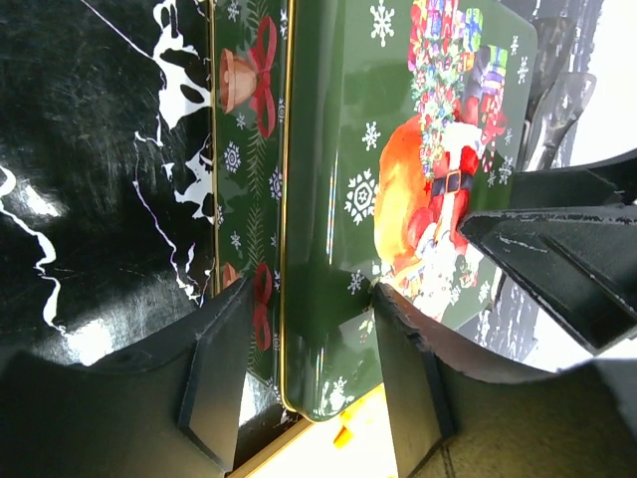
**Question:** Give me the depth of the spot at column 463, row 203.
A. 370mm B. 96mm C. 729mm D. 188mm
**Answer:** D

**Question:** Give me the depth of the spot at column 281, row 15.
A. 110mm B. 68mm C. 291mm D. 179mm
**Answer:** A

**Question:** Give me the depth of the spot at column 536, row 265.
A. 18mm B. 177mm C. 83mm D. 39mm
**Answer:** B

**Question:** Give me the depth of the spot at column 504, row 316.
A. 854mm B. 527mm
**Answer:** B

**Question:** Give me the depth of the spot at column 417, row 330.
A. 96mm B. 58mm
**Answer:** A

**Question:** Give me the depth of the spot at column 515, row 60.
A. 821mm B. 397mm C. 191mm
**Answer:** C

**Question:** Taking 260mm as the threshold, is the spot at column 233, row 415 beyond it from the camera?
A. Yes B. No
**Answer:** B

